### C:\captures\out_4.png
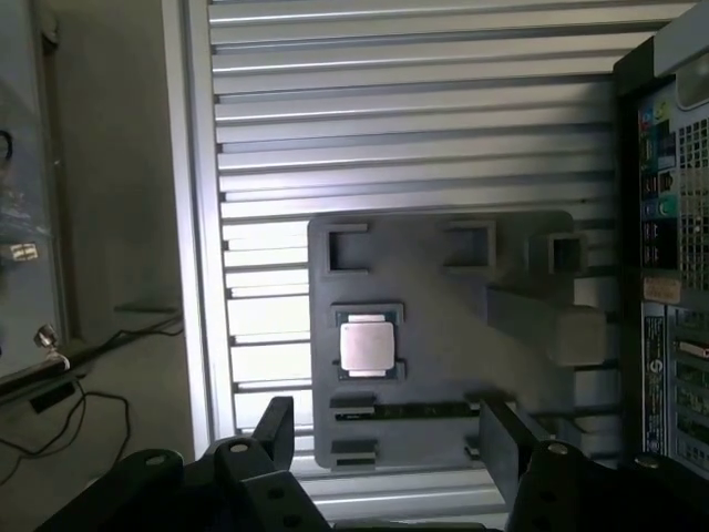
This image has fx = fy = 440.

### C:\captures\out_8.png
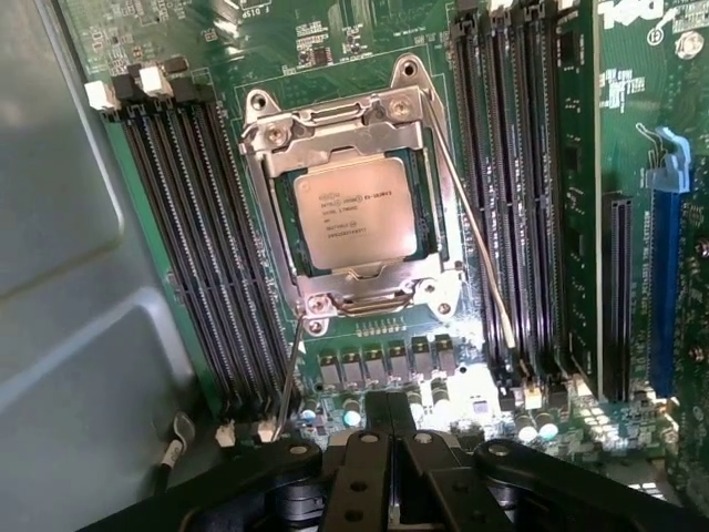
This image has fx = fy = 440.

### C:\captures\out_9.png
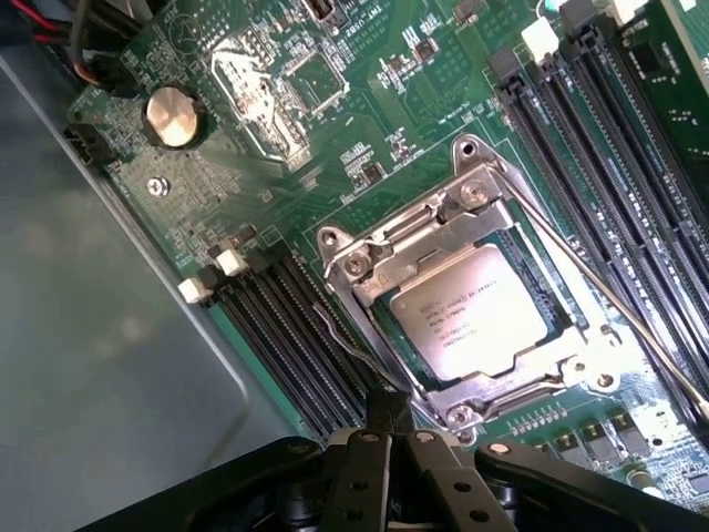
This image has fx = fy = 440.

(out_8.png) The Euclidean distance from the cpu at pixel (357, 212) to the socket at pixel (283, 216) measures thirty-one millimetres.
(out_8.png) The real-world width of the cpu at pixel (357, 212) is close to forty-three millimetres.
